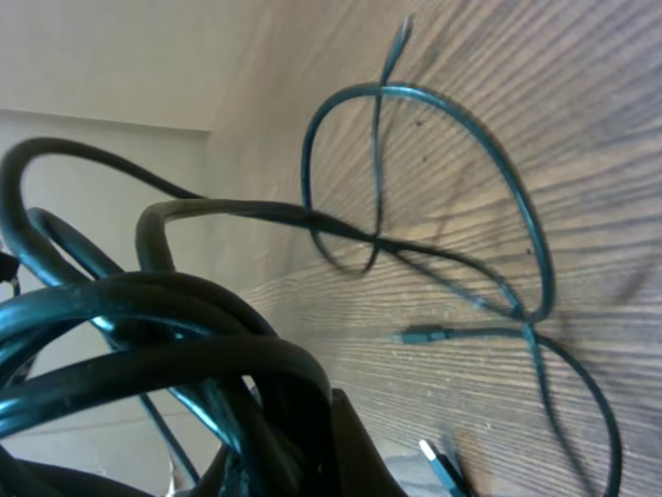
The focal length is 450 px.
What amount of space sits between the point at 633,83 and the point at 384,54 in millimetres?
202

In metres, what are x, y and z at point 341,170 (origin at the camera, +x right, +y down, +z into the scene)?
(0.009, -0.073, 0.418)

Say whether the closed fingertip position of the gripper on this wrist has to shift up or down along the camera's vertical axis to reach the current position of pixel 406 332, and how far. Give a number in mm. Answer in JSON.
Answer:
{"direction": "down", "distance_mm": 27}

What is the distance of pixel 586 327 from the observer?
0.680 ft

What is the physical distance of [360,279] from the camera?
0.392m

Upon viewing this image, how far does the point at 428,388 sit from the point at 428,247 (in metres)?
0.097

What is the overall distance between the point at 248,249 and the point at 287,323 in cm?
19.5

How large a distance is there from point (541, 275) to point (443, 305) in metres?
0.079

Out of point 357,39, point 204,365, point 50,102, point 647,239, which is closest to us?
point 204,365

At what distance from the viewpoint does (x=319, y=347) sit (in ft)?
1.563

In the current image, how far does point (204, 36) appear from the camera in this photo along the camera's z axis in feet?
2.179

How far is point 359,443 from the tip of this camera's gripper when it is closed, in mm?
28

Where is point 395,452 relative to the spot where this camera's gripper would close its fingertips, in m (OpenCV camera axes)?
(0.054, 0.125, 0.258)

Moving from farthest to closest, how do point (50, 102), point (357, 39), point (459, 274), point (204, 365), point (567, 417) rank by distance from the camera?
point (50, 102) > point (357, 39) > point (459, 274) > point (567, 417) > point (204, 365)

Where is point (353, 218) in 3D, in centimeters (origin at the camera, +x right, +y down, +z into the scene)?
(2.0, -2.6, 40.2)

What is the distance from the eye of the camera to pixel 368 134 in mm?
373

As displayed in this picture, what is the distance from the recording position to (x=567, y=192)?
0.213 metres

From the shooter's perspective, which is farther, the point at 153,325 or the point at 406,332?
the point at 406,332

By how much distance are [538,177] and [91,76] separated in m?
0.769

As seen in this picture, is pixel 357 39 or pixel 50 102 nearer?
pixel 357 39

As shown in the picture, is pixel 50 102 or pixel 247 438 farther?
pixel 50 102

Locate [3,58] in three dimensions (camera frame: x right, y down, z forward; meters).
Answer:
(-0.514, -0.298, 0.676)

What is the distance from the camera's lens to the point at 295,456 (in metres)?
0.073

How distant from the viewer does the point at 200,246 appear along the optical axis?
3.257ft

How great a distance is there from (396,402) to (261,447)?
0.301 m

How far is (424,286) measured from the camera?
31.4 cm

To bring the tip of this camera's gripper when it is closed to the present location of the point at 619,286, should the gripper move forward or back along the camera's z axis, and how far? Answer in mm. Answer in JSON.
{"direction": "forward", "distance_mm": 98}
